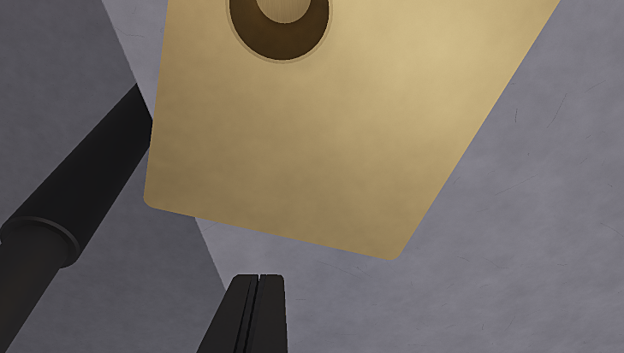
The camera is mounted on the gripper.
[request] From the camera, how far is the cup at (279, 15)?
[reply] approx. 370 millimetres
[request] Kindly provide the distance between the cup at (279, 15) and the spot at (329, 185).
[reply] approx. 203 millimetres
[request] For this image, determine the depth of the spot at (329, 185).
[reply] approx. 484 millimetres
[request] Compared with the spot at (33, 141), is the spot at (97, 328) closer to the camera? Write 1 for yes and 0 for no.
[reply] 0
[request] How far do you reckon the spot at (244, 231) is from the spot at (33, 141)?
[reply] approx. 1148 millimetres
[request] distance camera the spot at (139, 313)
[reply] approx. 1814 millimetres
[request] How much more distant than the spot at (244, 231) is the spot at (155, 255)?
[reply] approx. 1091 millimetres
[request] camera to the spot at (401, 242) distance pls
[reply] approx. 541 millimetres
